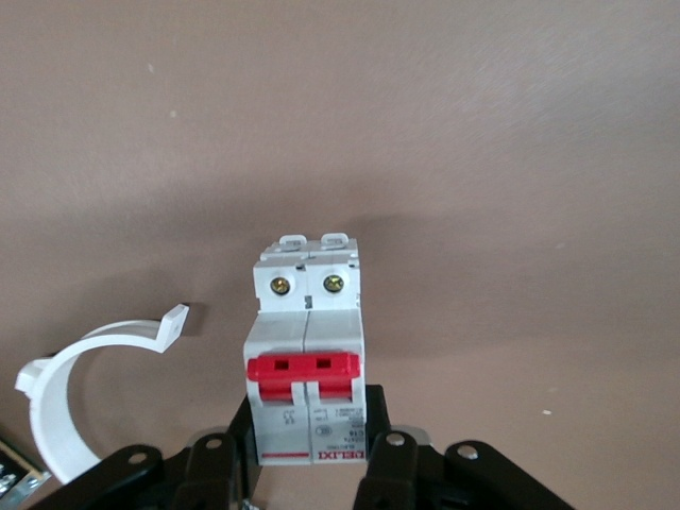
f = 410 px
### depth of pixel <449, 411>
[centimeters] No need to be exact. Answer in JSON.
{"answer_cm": 23}

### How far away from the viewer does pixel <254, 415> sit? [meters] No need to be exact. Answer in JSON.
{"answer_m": 0.13}

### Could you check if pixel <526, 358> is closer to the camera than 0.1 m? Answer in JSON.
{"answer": false}

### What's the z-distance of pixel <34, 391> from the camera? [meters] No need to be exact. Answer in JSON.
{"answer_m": 0.23}

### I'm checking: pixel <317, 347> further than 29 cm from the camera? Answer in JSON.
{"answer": false}

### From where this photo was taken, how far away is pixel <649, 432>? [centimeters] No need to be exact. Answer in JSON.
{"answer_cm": 23}

